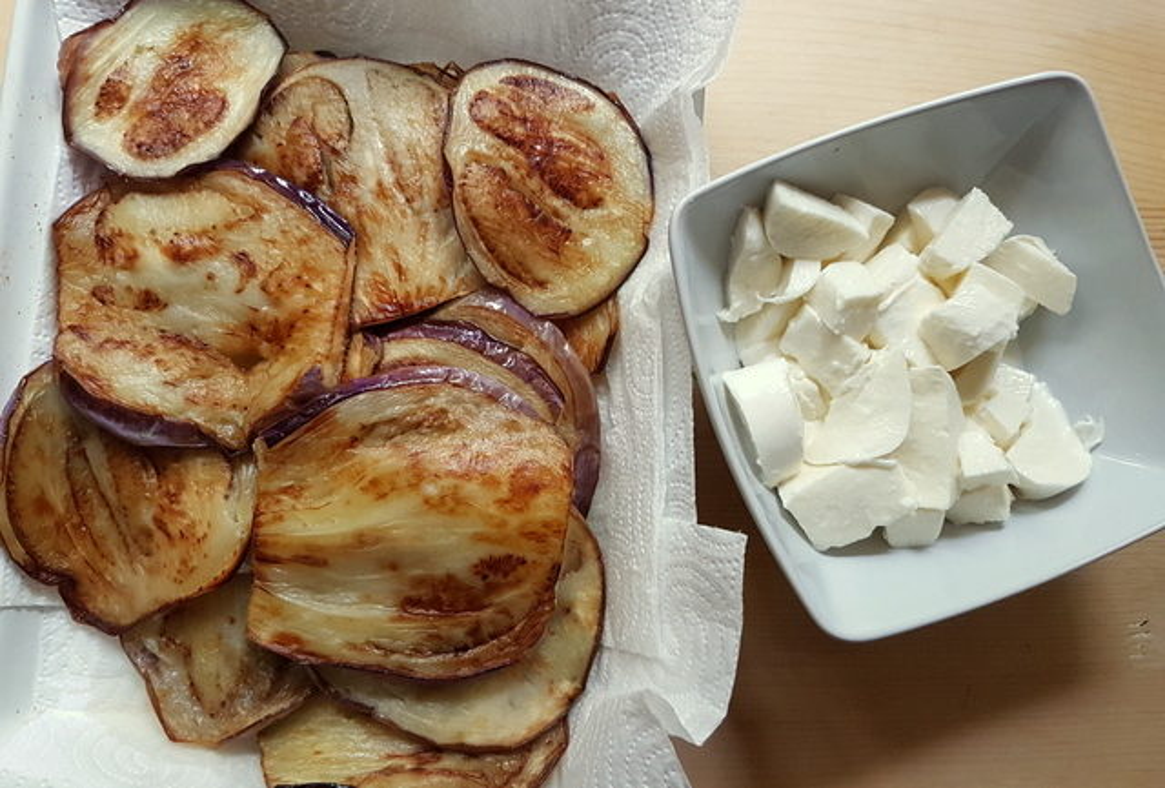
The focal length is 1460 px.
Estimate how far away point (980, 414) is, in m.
0.460
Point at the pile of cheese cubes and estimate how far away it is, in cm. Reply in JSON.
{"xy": [894, 364], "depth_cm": 43.9}
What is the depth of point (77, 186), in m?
0.460
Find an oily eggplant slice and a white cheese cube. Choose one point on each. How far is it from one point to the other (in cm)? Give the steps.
Oily eggplant slice: at (410, 525), depth ~ 42.1 cm
White cheese cube: at (932, 439), depth ~ 44.2 cm
Offset across the image ~ 15.8 cm
Depth offset = 44.2 - 42.1 = 2.1 cm
Distance = sqrt(offset across the image**2 + depth offset**2) = sqrt(15.8**2 + 2.1**2) = 15.9 cm
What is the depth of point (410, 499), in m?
0.421
